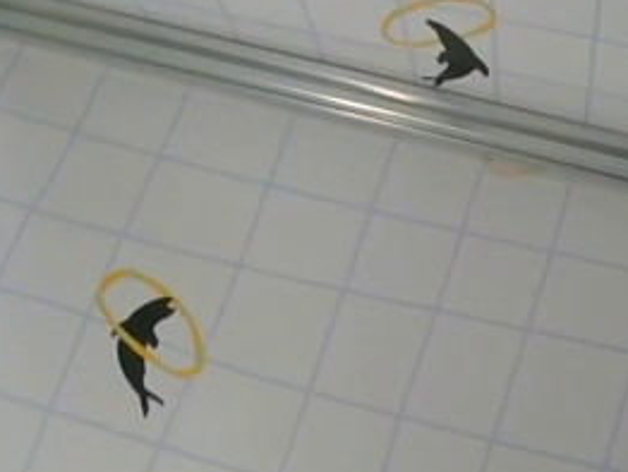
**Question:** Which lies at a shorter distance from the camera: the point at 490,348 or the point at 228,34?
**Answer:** The point at 490,348.

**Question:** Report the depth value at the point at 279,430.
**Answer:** Approx. 28.8 in.

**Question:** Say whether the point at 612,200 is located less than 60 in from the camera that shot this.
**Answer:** Yep.

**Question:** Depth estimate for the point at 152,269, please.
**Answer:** Approx. 31.7 in.

